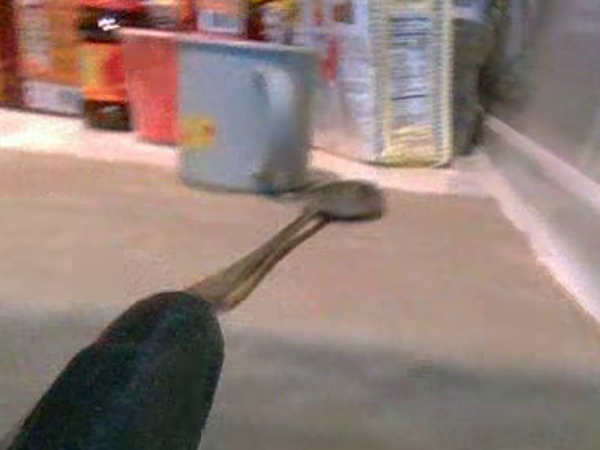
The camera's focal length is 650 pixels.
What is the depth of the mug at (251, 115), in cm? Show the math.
Physical size ≈ 7.2 cm
Opposite edges: (179, 109), (309, 121)
Size in the image = √((309 − 179)² + (121 − 109)²) = 131 px
Depth = focal length × physical size / size in the image = 650 × 7.2 / 131 = 35.7 cm
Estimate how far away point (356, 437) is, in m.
0.194
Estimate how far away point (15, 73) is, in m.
0.613
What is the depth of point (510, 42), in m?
0.565
